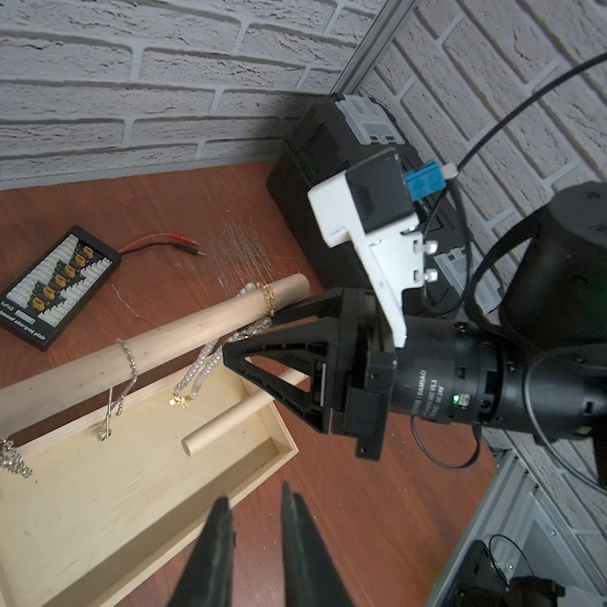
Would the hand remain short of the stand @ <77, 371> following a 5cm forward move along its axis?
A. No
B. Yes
B
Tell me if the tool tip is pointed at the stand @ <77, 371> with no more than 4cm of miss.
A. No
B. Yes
A
